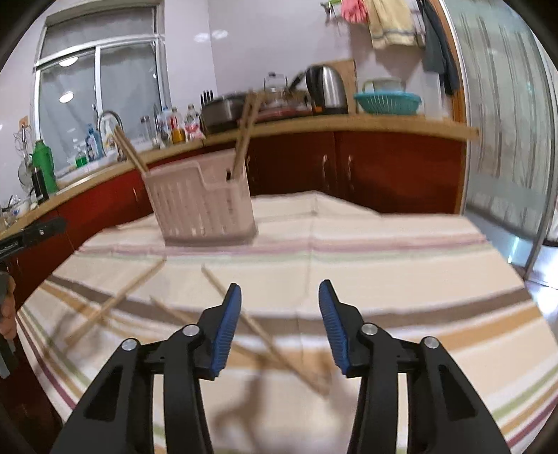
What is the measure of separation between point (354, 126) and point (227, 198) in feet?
1.400

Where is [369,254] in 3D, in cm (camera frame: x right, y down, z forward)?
(12.4, 3.7, 27.9)

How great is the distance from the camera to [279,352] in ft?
0.548

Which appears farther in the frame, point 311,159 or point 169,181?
point 311,159

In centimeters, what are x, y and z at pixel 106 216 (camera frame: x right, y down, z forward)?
(-72.4, -5.1, 69.4)

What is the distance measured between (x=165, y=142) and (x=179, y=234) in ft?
3.927

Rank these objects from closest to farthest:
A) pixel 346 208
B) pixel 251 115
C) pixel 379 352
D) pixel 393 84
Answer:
pixel 379 352 → pixel 251 115 → pixel 346 208 → pixel 393 84

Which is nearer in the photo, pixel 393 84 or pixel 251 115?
pixel 251 115

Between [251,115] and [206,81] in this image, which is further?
[206,81]

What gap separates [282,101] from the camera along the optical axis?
89.8 centimetres

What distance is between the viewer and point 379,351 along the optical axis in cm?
6.2

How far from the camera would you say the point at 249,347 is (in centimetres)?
17.7

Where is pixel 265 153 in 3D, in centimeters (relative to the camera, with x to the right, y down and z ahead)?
(-5.2, -27.9, 79.0)

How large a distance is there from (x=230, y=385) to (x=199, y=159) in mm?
334

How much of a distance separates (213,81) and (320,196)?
1.654 metres

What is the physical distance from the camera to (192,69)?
1.323 metres

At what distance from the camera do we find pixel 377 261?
0.263 m

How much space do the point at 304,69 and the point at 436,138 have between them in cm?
99.9

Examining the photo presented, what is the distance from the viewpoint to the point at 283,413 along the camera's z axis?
0.383ft

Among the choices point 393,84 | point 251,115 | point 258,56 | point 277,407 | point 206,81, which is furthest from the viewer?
point 206,81

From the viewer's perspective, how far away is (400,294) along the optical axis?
0.671 feet

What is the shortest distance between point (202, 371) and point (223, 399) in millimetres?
115

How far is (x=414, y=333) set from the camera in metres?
0.155
